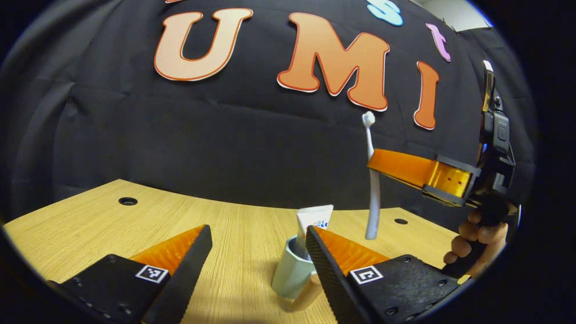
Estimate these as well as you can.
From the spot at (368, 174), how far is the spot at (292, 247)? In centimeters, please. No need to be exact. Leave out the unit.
48

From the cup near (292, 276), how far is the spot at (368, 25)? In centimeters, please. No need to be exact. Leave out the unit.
86

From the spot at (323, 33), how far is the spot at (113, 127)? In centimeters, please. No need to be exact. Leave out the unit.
81

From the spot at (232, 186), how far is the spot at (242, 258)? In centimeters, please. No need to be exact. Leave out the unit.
29

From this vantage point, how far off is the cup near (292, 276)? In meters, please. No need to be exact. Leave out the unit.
0.22

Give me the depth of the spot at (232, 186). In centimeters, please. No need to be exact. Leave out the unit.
55

